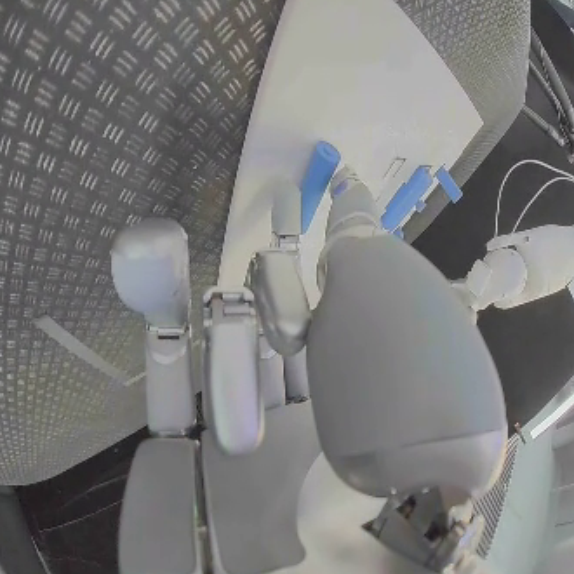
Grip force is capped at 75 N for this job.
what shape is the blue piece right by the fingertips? cylindrical, like a short rod
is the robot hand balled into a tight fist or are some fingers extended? some fingers extended
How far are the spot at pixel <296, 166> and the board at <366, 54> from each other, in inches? 2.3 in
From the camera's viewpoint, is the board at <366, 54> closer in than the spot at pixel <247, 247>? Yes
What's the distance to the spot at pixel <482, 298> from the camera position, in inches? 13.2 in
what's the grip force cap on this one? The grip force cap is 75 N.
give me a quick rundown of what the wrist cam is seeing A grey robotic hand with jointed fingers is reaching over a white board, with a blue cylindrical piece by its fingertips. More blue parts sit further along the board. Grey patterned tread-plate flooring or panelling surrounds it, and another pale robot part with white cables is off to the right.
